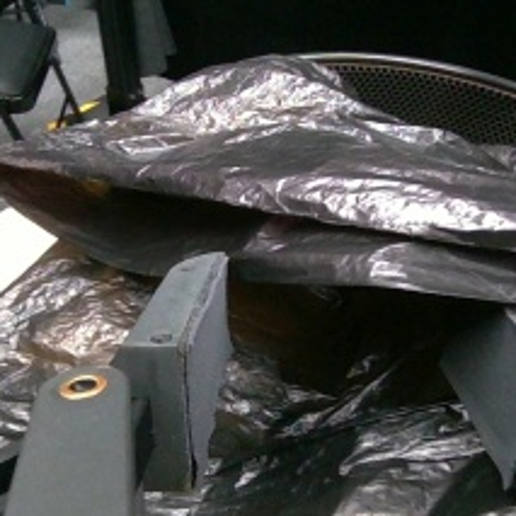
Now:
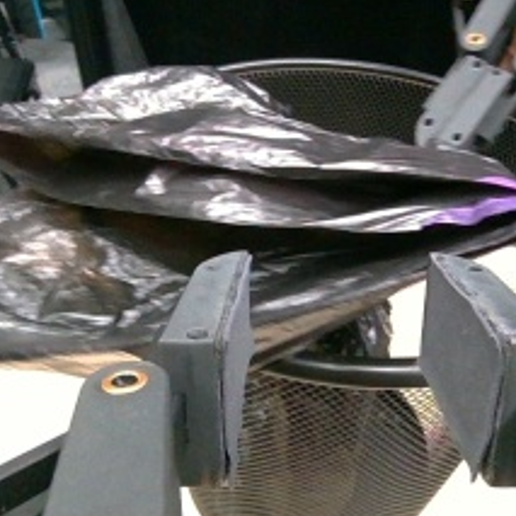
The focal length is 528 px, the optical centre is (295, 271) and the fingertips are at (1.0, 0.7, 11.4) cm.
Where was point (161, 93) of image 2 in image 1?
[229, 101]
